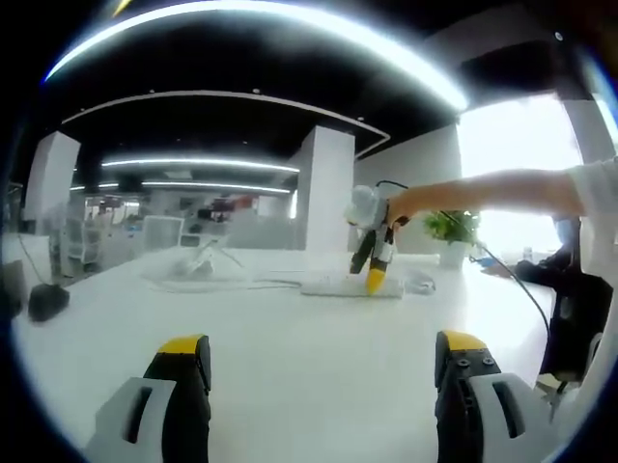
The camera sees pixel (462, 342) at a depth of 74 mm.
The camera is separated from pixel (158, 328) by 152 mm.
In camera coordinates, pixel (323, 343) has a depth of 190 mm.
The actual distance between pixel (405, 173) and pixel (462, 342) is close to 2763 mm.
In the depth comparison of pixel (351, 383) and pixel (310, 317), the closer one is pixel (351, 383).
From where the picture was taken, pixel (463, 142) is about 1623 mm away.
